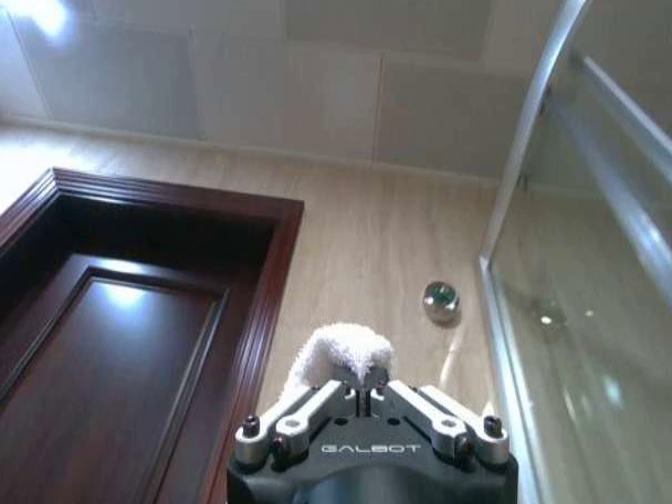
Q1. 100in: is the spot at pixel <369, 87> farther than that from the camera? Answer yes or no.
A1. No.

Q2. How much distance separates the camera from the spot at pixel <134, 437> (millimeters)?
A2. 799mm.

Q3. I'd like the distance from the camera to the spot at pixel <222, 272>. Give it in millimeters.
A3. 1107mm.

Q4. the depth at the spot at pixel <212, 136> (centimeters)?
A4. 131.4cm.

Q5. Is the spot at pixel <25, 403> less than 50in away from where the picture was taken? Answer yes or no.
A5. Yes.

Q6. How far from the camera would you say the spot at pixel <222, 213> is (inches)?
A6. 42.9in.

